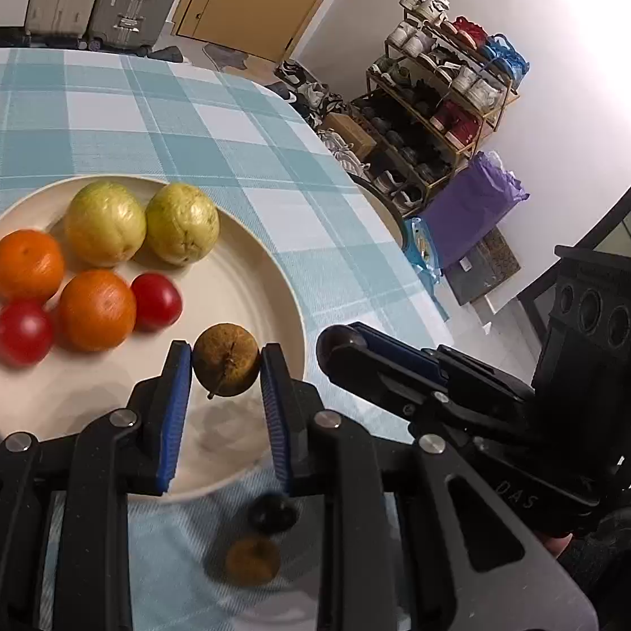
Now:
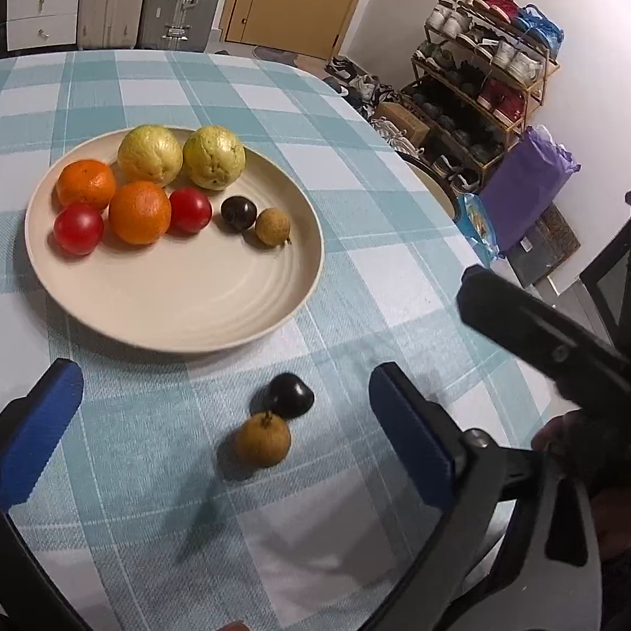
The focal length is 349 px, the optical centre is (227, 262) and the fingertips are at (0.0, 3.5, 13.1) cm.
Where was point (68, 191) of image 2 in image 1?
[6, 278]
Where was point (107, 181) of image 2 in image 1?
[54, 265]
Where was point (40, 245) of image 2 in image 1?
out of view
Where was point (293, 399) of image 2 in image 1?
[280, 517]
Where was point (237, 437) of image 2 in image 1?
[229, 562]
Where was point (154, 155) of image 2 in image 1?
[114, 232]
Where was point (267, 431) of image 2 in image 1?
[260, 560]
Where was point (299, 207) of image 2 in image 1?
[275, 285]
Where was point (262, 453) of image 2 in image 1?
[256, 578]
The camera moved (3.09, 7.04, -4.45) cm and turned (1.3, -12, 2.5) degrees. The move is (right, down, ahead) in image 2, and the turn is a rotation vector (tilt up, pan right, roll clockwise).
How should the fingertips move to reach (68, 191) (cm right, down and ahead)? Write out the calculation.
In image 1: (6, 278)
Lens distortion: too large to triangulate
Depth: about 23.4 cm
Right of the camera: about -11.7 cm
Down from the camera: about -5.2 cm
Offset = (right, down, depth) - fingertips = (-11.7, -5.2, 23.4) - (0.0, 3.5, 13.1) = (-11.7, -8.7, 10.3) cm
Between the fingers? no
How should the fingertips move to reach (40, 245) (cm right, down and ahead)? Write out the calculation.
In image 1: out of view, so can't triangulate
Depth: about 21.8 cm
Right of the camera: about -13.1 cm
Down from the camera: about -1.2 cm
Offset = (right, down, depth) - fingertips = (-13.1, -1.2, 21.8) - (0.0, 3.5, 13.1) = (-13.1, -4.7, 8.7) cm
Between the fingers? no
